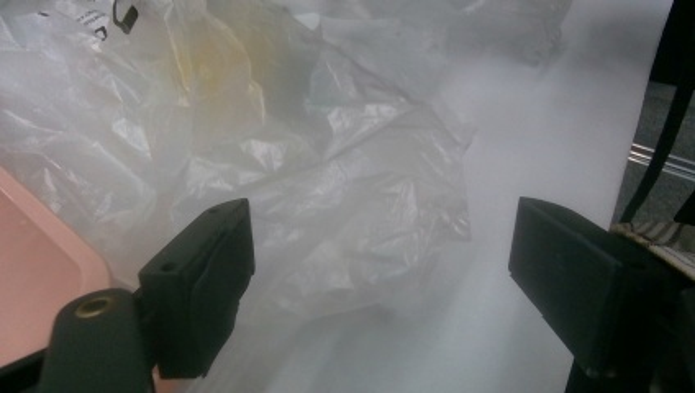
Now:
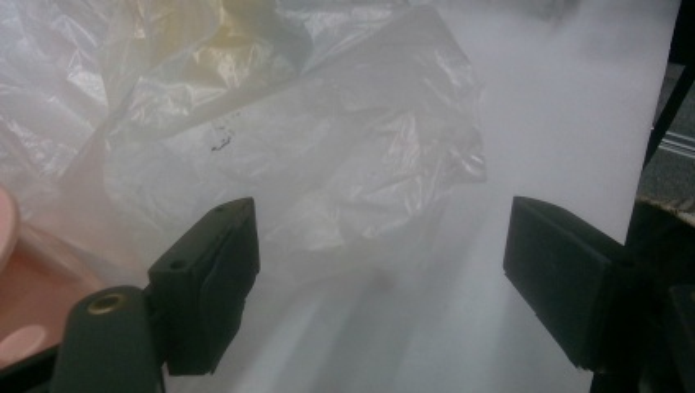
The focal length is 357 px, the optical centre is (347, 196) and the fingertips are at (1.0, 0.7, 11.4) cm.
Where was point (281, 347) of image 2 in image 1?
[296, 374]
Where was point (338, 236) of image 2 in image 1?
[348, 281]
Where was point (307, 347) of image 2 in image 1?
[319, 375]
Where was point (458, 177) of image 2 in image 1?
[448, 237]
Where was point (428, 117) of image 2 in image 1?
[425, 184]
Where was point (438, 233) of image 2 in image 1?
[433, 281]
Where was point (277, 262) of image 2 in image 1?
[295, 300]
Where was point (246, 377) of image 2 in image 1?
out of view
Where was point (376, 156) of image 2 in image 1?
[380, 214]
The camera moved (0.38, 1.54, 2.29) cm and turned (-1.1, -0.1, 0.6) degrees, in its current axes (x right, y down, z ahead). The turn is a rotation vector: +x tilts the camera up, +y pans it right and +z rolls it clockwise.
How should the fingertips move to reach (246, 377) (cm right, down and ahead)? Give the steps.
Match in image 1: out of view, so can't triangulate
Depth by eye ≈ 13.1 cm
Right of the camera = (x - centre x) * depth / focal length = (246 - 347) * 13.1 / 357 = -3.7 cm
Down from the camera = (y - centre y) * depth / focal length = (377 - 196) * 13.1 / 357 = 6.6 cm
From the fingertips = (right, down, depth) - fingertips = (-3.7, 6.6, 13.1) - (1.0, 0.7, 11.4) = (-4.7, 5.9, 1.7) cm
Would closing now pinch that exact spot? no
